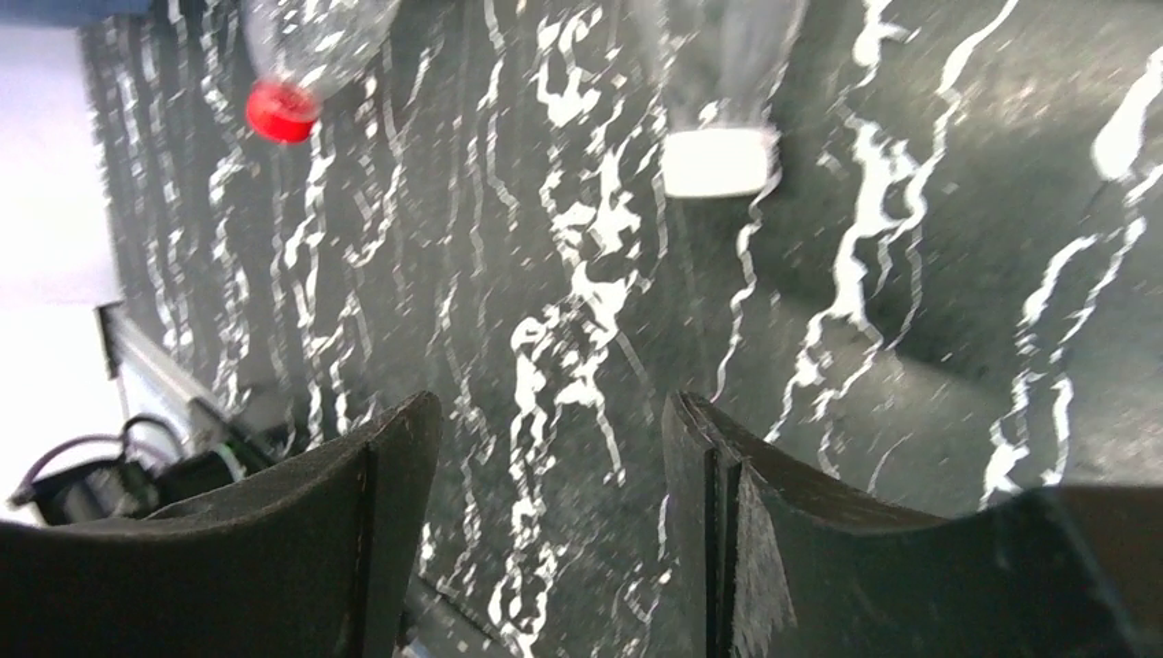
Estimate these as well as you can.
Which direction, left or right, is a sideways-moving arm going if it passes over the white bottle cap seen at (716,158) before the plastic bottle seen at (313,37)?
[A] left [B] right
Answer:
A
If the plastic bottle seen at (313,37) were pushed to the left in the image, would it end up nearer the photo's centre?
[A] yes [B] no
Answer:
B
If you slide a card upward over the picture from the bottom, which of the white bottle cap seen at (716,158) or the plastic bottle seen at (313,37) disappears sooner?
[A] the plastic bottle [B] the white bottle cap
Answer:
B
